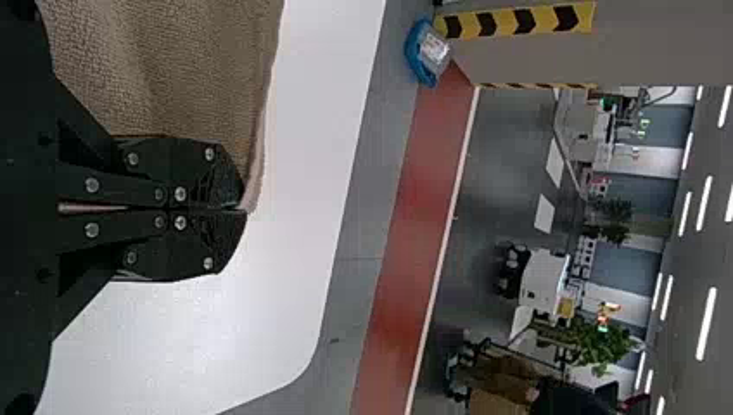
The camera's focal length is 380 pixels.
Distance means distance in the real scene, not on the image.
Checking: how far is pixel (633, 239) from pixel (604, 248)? Best guess: 88.3 cm.
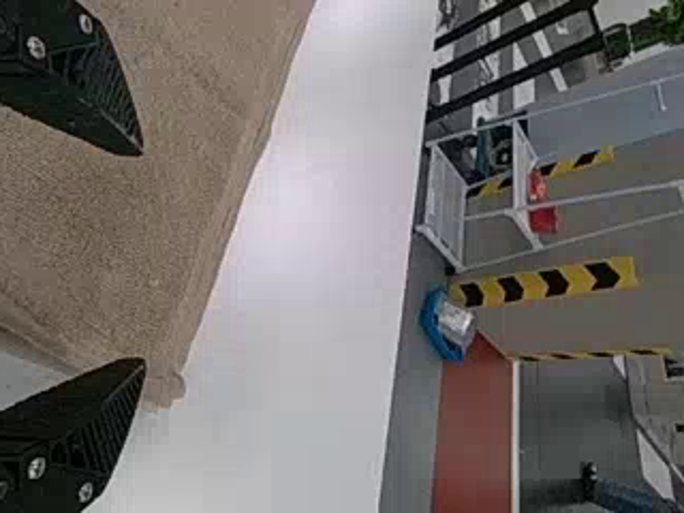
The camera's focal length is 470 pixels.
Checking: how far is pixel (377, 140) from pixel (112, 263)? Best guess: 32.1 cm.
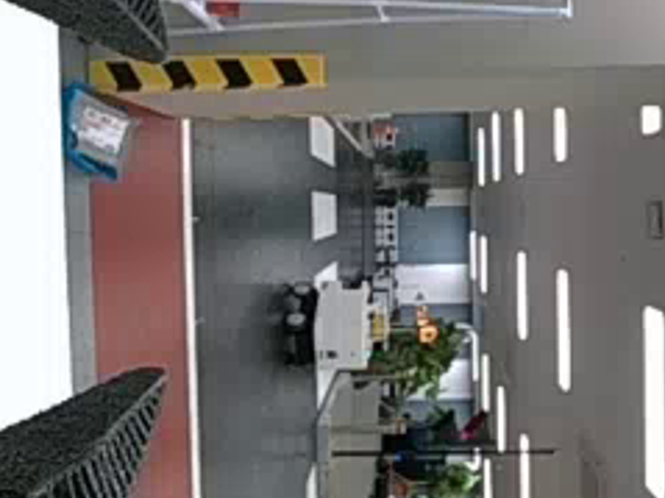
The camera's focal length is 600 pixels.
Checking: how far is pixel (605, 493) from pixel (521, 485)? Best guess: 382.7 cm.
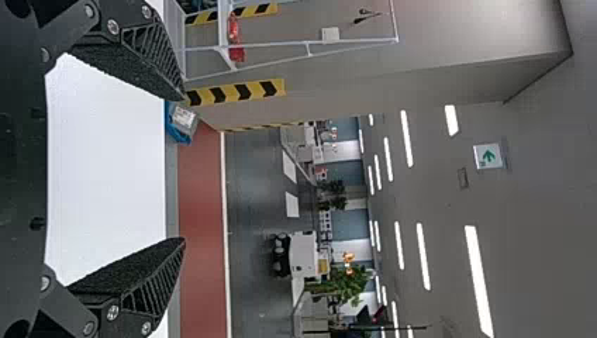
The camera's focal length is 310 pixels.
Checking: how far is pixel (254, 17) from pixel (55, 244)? Best guess: 230.6 cm.
